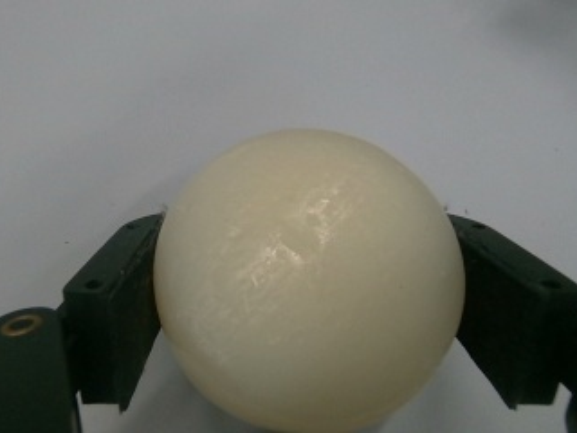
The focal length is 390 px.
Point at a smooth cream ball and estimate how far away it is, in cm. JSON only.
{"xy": [309, 275], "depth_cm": 6.4}
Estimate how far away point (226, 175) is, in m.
0.074
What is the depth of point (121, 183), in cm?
13.1
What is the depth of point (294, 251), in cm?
6.5
